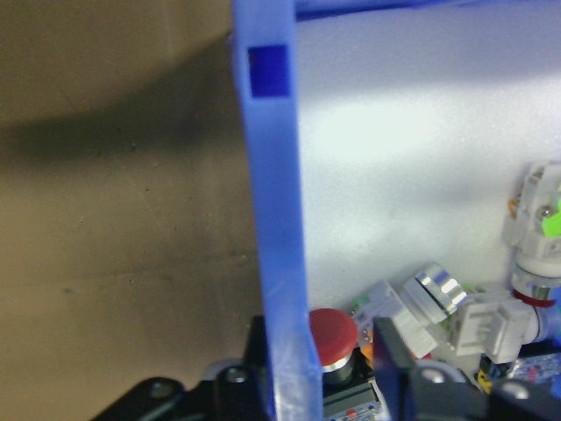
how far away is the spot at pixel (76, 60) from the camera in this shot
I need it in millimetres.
Maybe 197 millimetres.

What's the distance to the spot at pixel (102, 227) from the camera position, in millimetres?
It's roughly 230 millimetres from the lens.

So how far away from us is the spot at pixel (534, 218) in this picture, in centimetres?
I'd say 21.9 centimetres.

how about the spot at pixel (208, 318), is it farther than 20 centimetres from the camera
Yes.

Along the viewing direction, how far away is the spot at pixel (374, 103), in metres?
About 0.208 metres from the camera.

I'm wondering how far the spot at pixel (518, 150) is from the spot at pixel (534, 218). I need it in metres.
I get 0.038 metres.

